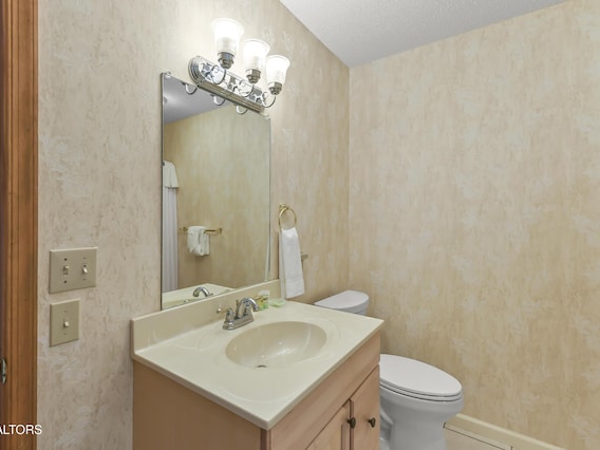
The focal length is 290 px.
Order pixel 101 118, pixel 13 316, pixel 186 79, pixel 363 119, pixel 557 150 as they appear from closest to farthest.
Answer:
pixel 13 316
pixel 101 118
pixel 186 79
pixel 557 150
pixel 363 119

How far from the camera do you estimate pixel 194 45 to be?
1.10 metres

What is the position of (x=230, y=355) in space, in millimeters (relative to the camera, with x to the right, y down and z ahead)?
(-240, 447, 998)

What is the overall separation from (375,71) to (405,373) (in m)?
1.95

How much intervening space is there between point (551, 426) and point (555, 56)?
78.7 inches

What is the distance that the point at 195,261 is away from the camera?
1.14 metres

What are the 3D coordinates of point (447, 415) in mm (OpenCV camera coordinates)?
(685, 892, 1415)

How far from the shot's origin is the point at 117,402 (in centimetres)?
88

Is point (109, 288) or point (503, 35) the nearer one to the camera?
point (109, 288)

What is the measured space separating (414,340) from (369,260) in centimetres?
60

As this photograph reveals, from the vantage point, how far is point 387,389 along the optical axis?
58.5 inches

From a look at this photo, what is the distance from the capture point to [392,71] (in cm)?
206

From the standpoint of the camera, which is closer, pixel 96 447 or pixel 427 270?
pixel 96 447

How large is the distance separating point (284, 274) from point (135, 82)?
1.02m

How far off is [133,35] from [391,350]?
221 centimetres

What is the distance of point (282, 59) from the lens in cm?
133

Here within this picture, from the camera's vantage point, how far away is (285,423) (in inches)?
27.1

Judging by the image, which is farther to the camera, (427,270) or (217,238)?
(427,270)

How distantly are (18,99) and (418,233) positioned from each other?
1997 millimetres

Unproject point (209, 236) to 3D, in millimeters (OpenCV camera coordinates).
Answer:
(-381, 46, 1215)

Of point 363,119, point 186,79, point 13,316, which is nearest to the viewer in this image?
point 13,316

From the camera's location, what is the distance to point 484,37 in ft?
5.91

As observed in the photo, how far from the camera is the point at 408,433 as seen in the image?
1.50 meters
